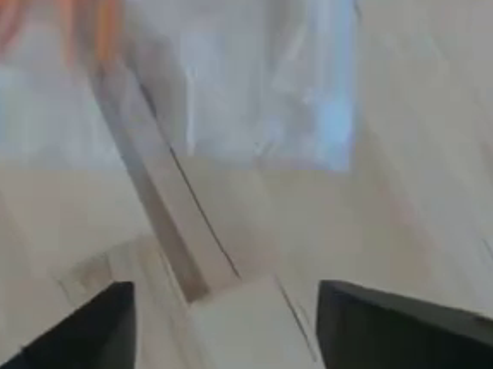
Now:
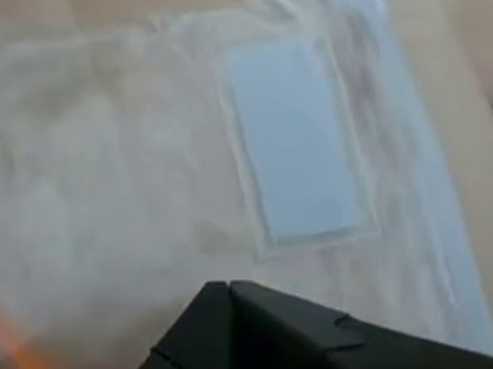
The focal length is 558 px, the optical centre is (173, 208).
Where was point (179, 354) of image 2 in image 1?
on the gripper
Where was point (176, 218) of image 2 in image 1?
out of view
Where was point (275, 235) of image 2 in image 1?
out of view
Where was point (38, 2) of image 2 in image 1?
out of view
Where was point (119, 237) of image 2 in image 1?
out of view
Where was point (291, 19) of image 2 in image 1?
out of view
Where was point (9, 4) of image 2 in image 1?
out of view
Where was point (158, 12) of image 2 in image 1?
out of view
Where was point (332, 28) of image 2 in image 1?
out of view
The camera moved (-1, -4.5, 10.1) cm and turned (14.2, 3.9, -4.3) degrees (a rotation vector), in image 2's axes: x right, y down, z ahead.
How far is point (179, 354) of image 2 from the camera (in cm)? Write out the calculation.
In image 1: it moves with the camera, so can't triangulate
Depth by eye ≈ 7.2 cm
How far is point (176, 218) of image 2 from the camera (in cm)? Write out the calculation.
In image 1: out of view, so can't triangulate
Depth by eye ≈ 12.0 cm
